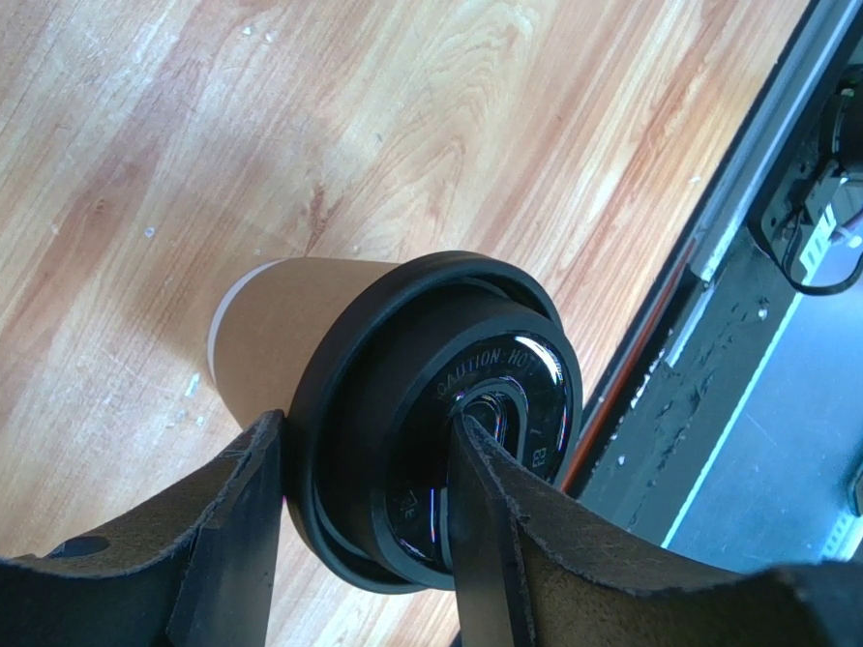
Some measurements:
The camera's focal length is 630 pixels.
Should the hand be moved left or right to match up with the takeout coffee at pixel x=286, y=326? Reply in plain English.
=> Aligning the TCP with the takeout coffee at pixel x=286, y=326 requires a shift to the left.
